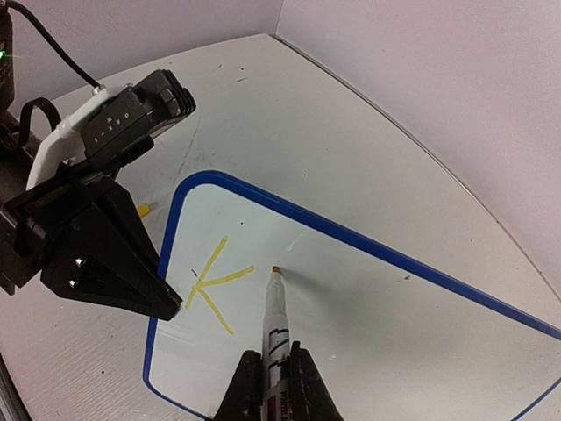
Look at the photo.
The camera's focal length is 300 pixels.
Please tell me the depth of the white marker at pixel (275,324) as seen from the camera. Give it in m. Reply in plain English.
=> Approximately 0.103 m.
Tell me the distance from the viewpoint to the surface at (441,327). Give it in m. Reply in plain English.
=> It's roughly 0.133 m from the lens.
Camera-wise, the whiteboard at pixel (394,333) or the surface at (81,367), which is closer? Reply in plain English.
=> Closer: the whiteboard at pixel (394,333)
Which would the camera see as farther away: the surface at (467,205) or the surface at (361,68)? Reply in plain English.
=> The surface at (361,68), it's more distant.
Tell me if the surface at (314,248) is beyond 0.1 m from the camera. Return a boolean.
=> True
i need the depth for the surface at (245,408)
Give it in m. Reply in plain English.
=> About 0.061 m from the camera.
